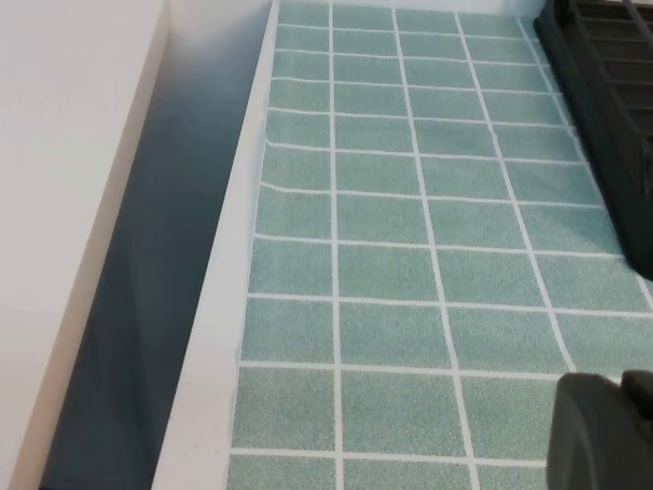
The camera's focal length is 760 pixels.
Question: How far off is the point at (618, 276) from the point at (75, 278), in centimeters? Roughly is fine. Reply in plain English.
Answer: The estimated distance from the point at (618, 276) to the point at (75, 278) is 26 centimeters.

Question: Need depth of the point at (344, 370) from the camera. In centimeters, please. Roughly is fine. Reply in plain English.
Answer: The point at (344, 370) appears at a camera distance of 31 centimeters.

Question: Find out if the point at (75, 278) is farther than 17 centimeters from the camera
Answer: Yes

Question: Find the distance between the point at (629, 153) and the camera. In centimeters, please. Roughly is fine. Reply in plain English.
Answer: The point at (629, 153) sits 41 centimeters from the camera.

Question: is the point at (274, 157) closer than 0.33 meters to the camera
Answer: No

